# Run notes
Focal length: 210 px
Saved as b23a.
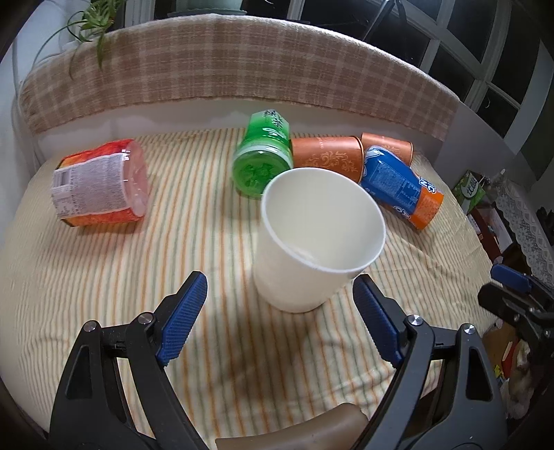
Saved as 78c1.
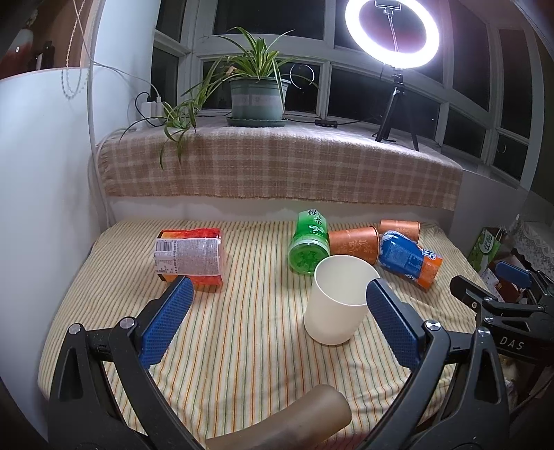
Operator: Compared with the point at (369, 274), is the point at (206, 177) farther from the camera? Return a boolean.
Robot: True
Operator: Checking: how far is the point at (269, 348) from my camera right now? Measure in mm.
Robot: 221
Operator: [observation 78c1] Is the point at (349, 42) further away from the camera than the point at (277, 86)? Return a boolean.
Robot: True
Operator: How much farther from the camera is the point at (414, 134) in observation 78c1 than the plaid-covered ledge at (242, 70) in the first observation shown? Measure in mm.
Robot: 184
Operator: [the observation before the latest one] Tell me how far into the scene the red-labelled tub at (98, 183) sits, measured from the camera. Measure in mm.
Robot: 133
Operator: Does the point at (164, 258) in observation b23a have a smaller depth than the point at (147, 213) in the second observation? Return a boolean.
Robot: True
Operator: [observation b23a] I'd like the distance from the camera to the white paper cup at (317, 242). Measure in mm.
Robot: 180
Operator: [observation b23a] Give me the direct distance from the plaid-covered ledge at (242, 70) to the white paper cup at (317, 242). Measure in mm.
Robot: 255
